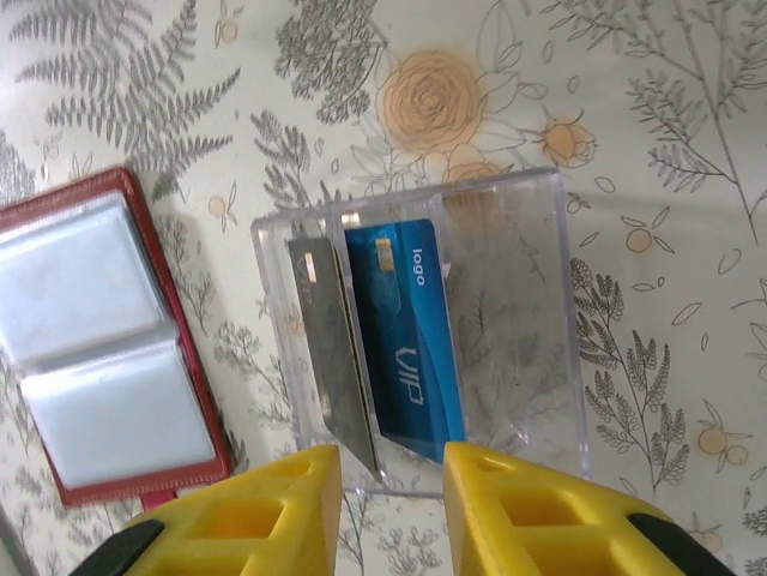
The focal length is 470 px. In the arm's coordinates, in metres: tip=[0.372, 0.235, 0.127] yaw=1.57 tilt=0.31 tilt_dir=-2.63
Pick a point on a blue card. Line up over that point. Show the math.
Blue card: pixel (408, 336)
Where the gripper would land: (418, 367)
Offset right in the picture ≈ -0.004 m
Offset up in the picture ≈ 0.009 m
Picture right, in the arm's axes = (cos(yaw), sin(yaw)) = (cos(1.57), sin(1.57)) = (0.001, 1.000)
Picture up, in the arm's axes = (-sin(yaw), cos(yaw)) = (-1.000, 0.001)
Move = offset right × picture right + offset up × picture up = -0.004 × (0.001, 1.000) + 0.009 × (-1.000, 0.001) = (-0.009, -0.004) m
New position = tip + move = (0.372, 0.235) + (-0.009, -0.004) = (0.363, 0.231) m
Distance to move = √((-0.009)² + (-0.004)²) = 0.010 m
Lined up before moving (within 0.02 m)? 0.010 < 0.02, so yes
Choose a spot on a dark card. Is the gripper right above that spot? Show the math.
Dark card: pixel (334, 360)
Where the gripper would land: (418, 367)
Offset right in the picture ≈ -0.031 m
Offset up in the picture ≈ -0.003 m
Picture right, in the arm's axes = (cos(yaw), sin(yaw)) = (cos(1.57), sin(1.57)) = (0.001, 1.000)
Picture up, in the arm's axes = (-sin(yaw), cos(yaw)) = (-1.000, 0.001)
Move = offset right × picture right + offset up × picture up = -0.031 × (0.001, 1.000) + (-0.003) × (-1.000, 0.001) = (0.003, -0.031) m
New position = tip + move = (0.372, 0.235) + (0.003, -0.031) = (0.375, 0.204) m
Distance to move = √(0.003² + (-0.031)²) = 0.031 m
Lined up (within 0.02 m)? 0.031 ≥ 0.02, so no
